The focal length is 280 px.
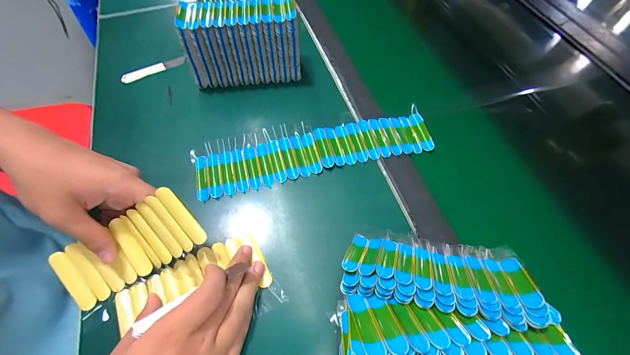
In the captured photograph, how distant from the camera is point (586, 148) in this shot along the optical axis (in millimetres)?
582

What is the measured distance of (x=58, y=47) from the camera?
1.20 m

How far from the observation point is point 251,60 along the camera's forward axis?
396 millimetres

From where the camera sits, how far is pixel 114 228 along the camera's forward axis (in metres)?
0.28

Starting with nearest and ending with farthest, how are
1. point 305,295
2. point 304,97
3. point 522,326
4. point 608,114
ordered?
point 522,326, point 305,295, point 304,97, point 608,114

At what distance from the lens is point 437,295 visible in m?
0.23

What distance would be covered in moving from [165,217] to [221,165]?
10.8 centimetres

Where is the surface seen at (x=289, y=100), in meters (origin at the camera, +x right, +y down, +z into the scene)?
(-0.038, -0.115, 0.419)

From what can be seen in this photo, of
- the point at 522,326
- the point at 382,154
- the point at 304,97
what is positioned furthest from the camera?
the point at 304,97

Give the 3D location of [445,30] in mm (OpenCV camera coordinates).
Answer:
(393, -444, 850)

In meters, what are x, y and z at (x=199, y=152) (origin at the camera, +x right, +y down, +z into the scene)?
(-0.149, -0.032, 0.363)

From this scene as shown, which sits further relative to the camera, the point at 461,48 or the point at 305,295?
the point at 461,48

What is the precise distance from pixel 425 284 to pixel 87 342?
30.8 cm

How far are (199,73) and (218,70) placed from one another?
0.03 m

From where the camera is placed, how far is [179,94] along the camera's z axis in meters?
0.42

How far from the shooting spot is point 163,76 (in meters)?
0.44

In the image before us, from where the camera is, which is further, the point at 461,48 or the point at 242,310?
the point at 461,48

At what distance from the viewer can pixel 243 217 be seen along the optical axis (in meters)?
0.33

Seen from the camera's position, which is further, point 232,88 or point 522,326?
point 232,88

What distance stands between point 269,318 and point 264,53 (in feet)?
1.09

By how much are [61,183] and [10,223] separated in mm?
92

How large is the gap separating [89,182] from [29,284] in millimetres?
134

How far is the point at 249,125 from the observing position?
0.39 meters
